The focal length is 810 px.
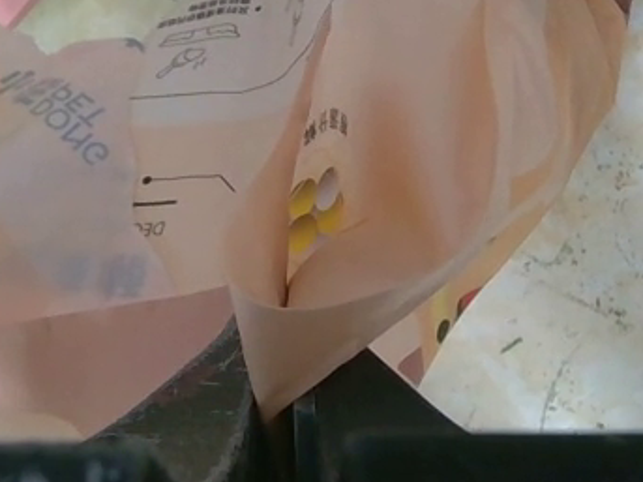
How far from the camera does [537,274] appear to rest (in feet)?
1.210

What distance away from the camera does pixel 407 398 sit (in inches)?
3.56

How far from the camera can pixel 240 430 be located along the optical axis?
0.263ft

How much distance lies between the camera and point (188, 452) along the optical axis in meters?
0.073

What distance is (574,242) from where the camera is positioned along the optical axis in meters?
0.351

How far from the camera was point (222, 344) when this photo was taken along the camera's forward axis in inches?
4.21

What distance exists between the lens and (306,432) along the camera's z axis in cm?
8.4

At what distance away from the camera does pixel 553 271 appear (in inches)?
14.32

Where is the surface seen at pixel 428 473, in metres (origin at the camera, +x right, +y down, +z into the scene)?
(0.004, 0.009, 0.034)

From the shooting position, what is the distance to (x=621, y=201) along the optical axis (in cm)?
33.2
